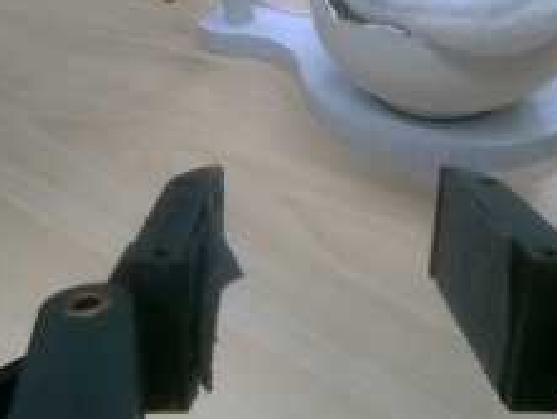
- For this image, determine the depth of the spot at pixel (202,145). In millimetres, please. Return JSON.
- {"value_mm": 290}
- For this image, determine the depth of the spot at pixel (379,369). In millimetres, please. Return JSON.
- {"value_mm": 191}
- For this image, determine the depth of the spot at pixel (366,306). In millimetres, please. Return JSON.
- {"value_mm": 210}
- For this image, determine the depth of the spot at pixel (414,145). In millimetres, please. Return JSON.
- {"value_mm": 261}
